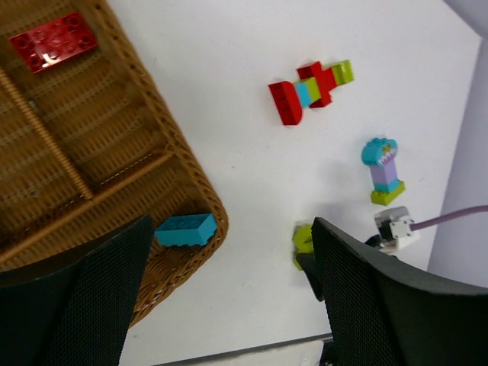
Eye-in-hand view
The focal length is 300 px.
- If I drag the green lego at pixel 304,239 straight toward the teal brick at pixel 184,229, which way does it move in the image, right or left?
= left
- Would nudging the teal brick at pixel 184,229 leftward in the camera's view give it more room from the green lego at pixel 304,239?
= yes
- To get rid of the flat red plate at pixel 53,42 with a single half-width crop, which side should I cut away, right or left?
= left
